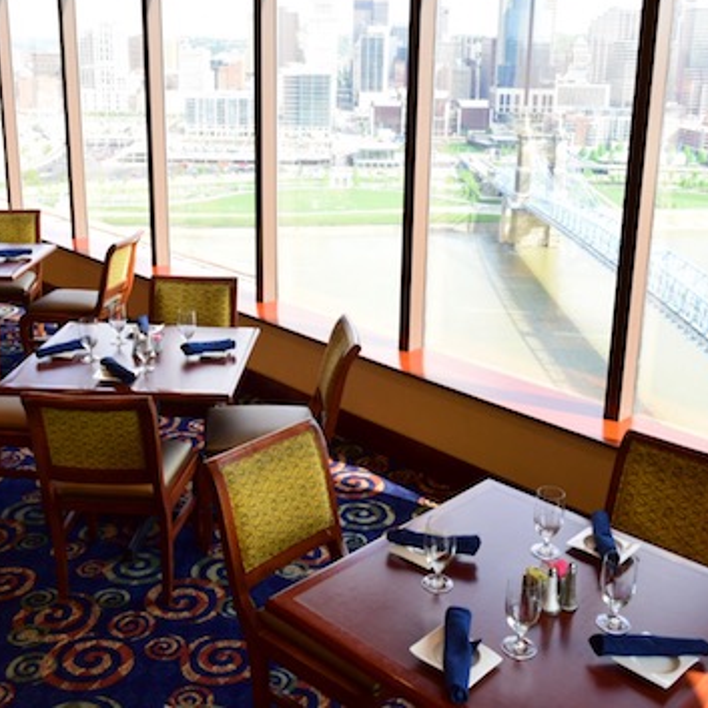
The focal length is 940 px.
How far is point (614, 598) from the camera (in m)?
2.346
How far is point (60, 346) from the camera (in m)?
4.357
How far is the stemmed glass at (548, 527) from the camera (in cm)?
263.1
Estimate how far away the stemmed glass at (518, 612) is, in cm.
224.8
